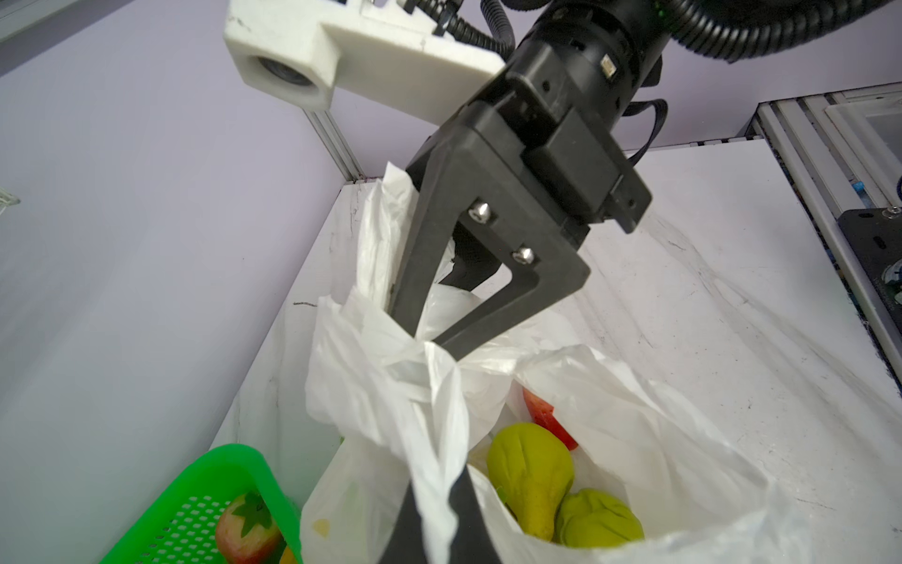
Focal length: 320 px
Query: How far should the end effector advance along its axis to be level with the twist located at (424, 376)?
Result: Roughly 1.2 centimetres.
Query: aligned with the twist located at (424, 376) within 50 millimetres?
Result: yes
